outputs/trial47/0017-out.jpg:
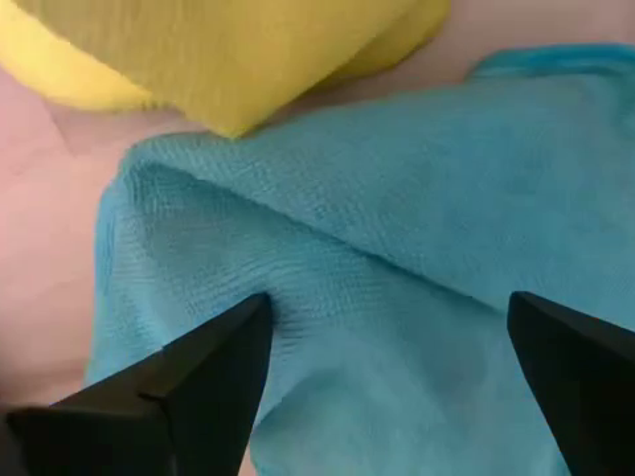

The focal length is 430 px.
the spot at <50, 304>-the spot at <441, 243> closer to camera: spot at <441, 243>
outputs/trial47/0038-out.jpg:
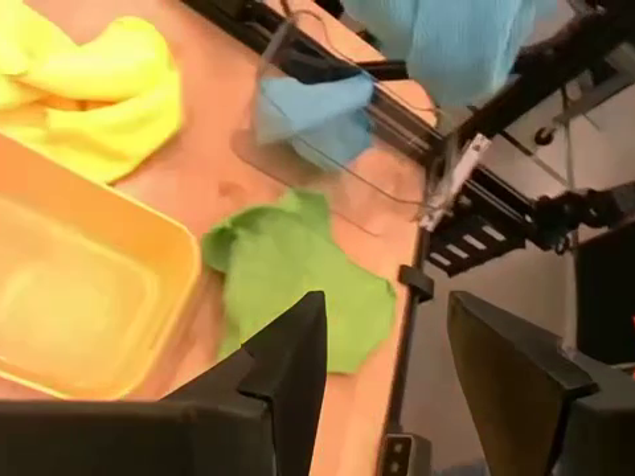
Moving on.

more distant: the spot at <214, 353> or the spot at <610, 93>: spot at <610, 93>
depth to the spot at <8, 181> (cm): 35.3
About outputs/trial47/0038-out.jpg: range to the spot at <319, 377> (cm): 9.2
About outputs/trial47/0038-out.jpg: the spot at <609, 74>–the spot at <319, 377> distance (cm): 347.6
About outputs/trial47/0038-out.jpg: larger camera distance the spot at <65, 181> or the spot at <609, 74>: spot at <609, 74>
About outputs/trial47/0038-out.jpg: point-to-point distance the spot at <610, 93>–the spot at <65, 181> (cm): 350.5
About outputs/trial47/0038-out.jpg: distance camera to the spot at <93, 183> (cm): 33.3
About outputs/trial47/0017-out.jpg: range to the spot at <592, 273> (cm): 13.3
